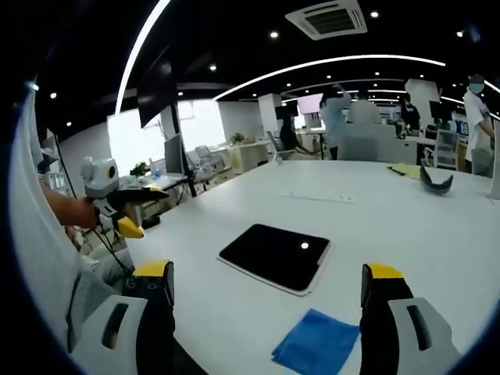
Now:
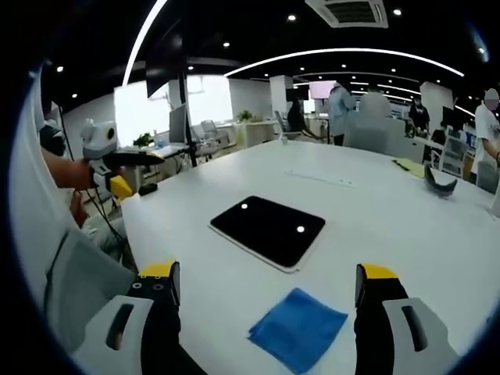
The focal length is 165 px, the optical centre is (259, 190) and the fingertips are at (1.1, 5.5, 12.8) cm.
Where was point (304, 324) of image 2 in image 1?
[322, 341]
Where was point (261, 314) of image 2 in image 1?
[280, 337]
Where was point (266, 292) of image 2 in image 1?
[283, 316]
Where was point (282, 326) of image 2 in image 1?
[302, 346]
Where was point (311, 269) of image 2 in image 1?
[322, 289]
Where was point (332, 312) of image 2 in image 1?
[347, 327]
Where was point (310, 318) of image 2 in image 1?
[327, 334]
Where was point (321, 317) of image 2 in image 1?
[337, 332]
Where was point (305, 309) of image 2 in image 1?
[322, 327]
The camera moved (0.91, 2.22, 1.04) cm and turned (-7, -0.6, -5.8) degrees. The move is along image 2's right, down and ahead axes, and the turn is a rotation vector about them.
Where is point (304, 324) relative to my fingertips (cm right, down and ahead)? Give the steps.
Same point in image 1: (322, 341)
Lens distortion: too large to triangulate
Depth by eye ≈ 14.9 cm
Right of the camera ≈ 5.6 cm
Down from the camera ≈ 16.7 cm
From the fingertips = (right, down, depth) − fingertips = (5.6, 16.7, 14.9) − (1.1, 5.5, 12.8) = (4.5, 11.2, 2.1) cm
Between the fingers? no
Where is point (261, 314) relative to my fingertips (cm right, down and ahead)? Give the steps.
Same point in image 1: (280, 337)
Lens distortion: too large to triangulate
Depth by eye ≈ 18.1 cm
Right of the camera ≈ 0.3 cm
Down from the camera ≈ 17.1 cm
From the fingertips = (right, down, depth) − fingertips = (0.3, 17.1, 18.1) − (1.1, 5.5, 12.8) = (-0.8, 11.6, 5.3) cm
Between the fingers? no
